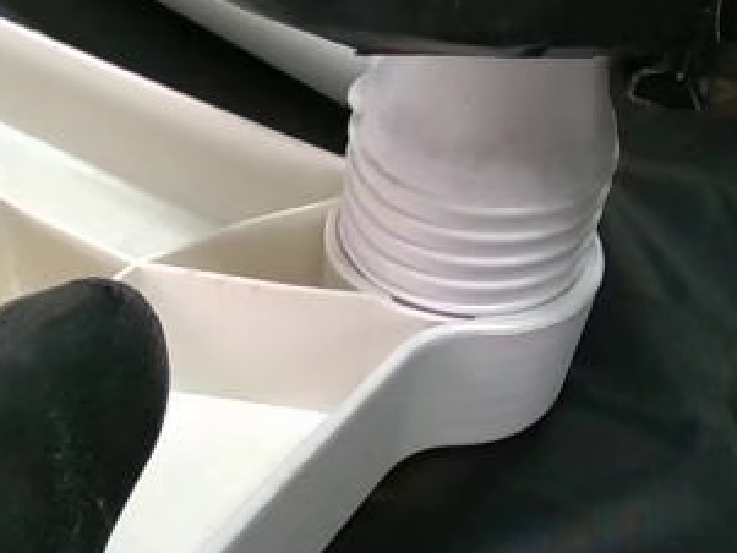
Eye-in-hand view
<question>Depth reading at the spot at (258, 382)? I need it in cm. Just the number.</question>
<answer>18.4</answer>
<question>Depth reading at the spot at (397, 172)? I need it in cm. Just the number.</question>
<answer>17.6</answer>
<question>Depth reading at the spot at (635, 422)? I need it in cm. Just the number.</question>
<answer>20.1</answer>
